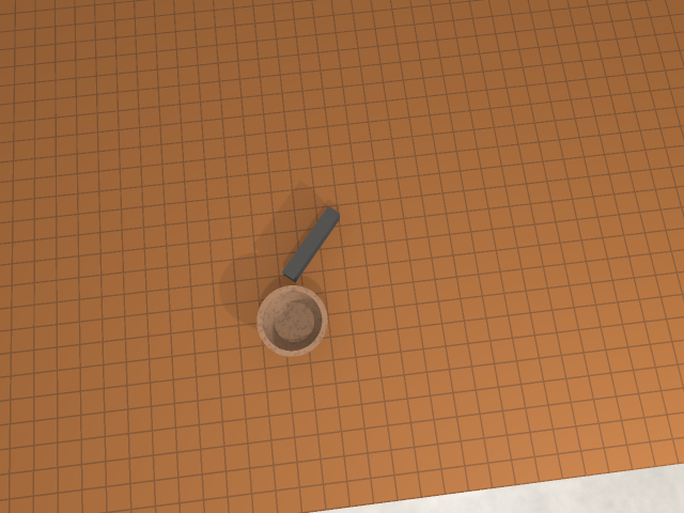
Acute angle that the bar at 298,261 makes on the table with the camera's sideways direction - 56 deg
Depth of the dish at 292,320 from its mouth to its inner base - 0.020 m
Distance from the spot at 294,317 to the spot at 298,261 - 0.051 m
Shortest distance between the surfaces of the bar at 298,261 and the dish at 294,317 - 0.007 m
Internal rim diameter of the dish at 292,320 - 0.050 m
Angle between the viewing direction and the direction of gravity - 11 deg
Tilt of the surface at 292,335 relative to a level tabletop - 1 deg
